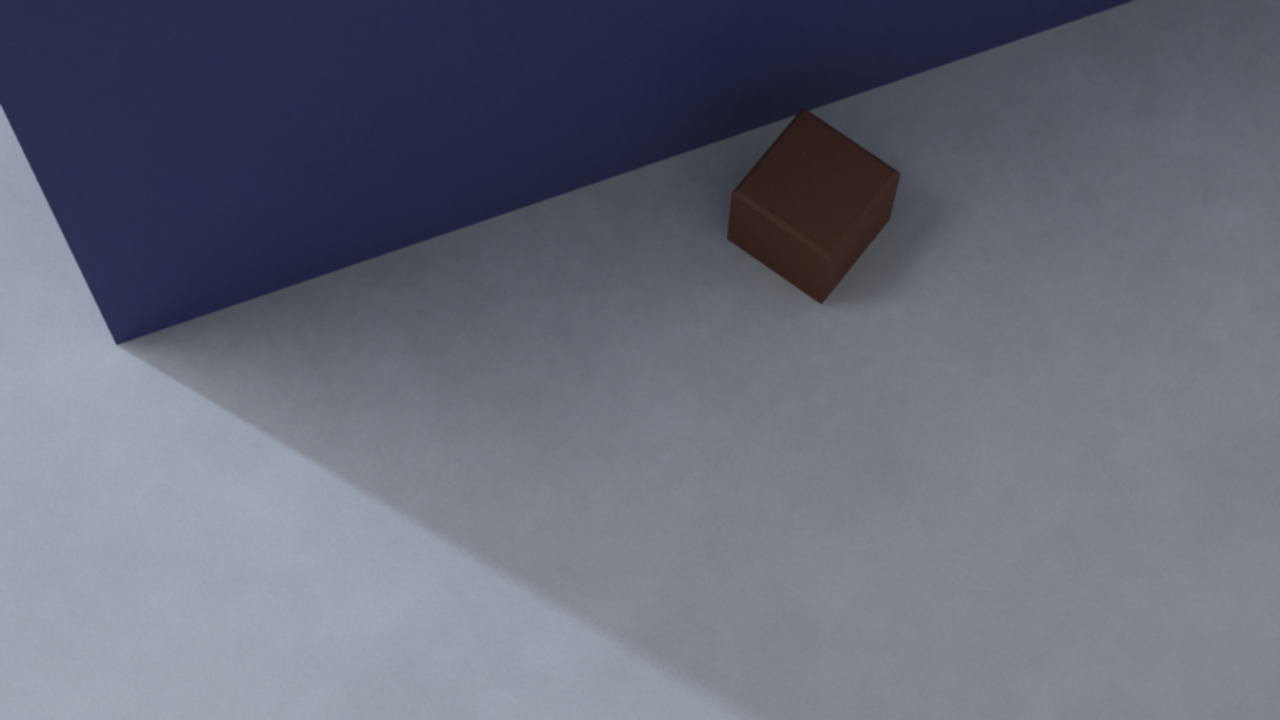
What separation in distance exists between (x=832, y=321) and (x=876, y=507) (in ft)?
0.181

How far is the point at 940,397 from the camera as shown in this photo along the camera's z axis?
0.709m

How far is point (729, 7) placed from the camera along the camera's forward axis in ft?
2.181

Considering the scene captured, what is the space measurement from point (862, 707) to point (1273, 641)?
4.36 inches

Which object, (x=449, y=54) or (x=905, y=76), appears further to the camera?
(x=905, y=76)

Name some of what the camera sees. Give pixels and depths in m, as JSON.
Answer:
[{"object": "cube", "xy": [812, 205], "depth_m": 0.694}]

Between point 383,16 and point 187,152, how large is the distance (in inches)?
2.48

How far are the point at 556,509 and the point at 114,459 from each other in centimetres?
12.1

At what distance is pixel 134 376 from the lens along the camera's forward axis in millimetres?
709

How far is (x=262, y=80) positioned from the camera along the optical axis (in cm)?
61.1

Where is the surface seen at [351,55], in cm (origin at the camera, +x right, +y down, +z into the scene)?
(-6.9, -7.2, 61.6)

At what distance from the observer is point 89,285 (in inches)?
26.52

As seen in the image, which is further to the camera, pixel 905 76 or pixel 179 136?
pixel 905 76

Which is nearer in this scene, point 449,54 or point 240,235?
point 449,54

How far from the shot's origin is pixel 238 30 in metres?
0.587

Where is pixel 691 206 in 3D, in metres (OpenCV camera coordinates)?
(0.015, -0.043, 0.729)

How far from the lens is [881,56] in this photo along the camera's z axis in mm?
726

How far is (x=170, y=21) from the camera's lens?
57.3 cm
